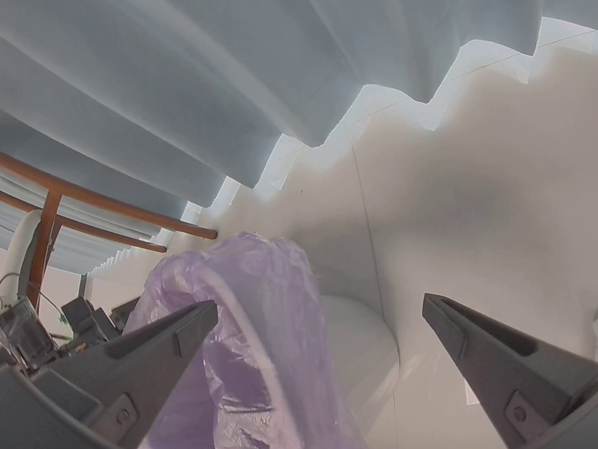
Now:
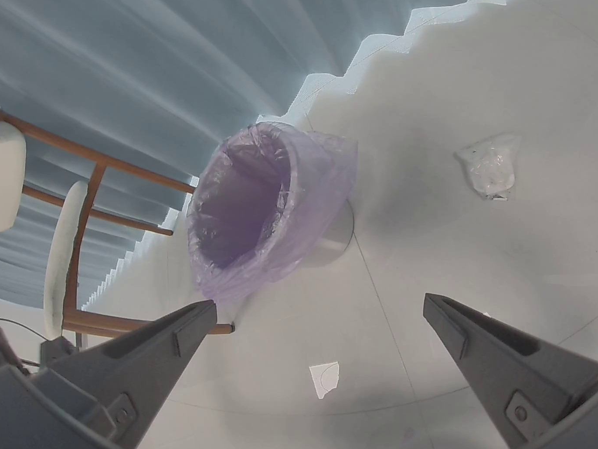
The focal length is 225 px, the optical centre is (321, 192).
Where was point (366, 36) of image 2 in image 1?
[468, 43]
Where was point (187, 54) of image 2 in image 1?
[166, 36]
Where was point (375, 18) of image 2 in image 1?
[495, 15]
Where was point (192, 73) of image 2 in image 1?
[176, 66]
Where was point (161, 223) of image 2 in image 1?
[155, 236]
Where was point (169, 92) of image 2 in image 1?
[135, 98]
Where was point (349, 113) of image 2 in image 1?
[427, 173]
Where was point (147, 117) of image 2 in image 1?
[122, 123]
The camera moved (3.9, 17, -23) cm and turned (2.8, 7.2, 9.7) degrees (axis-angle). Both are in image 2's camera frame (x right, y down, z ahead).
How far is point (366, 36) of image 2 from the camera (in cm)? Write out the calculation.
Match in image 1: (468, 43)
Lens distortion: too large to triangulate
Depth ≈ 57.2 cm
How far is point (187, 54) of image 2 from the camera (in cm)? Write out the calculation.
Match in image 1: (166, 36)
Lens distortion: too large to triangulate
Depth ≈ 46.1 cm
